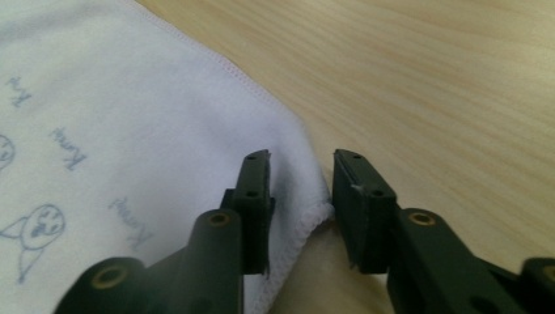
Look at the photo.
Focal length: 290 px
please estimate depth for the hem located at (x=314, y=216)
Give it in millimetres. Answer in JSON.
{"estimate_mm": 97}

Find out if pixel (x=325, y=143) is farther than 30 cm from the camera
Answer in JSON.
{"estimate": false}

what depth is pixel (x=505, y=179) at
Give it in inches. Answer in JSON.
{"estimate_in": 4.9}

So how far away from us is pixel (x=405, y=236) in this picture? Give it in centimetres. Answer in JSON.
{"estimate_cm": 6.5}

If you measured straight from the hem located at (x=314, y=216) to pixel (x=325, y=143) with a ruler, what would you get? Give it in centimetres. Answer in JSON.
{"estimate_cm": 5.8}

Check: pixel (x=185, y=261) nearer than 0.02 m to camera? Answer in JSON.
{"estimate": false}

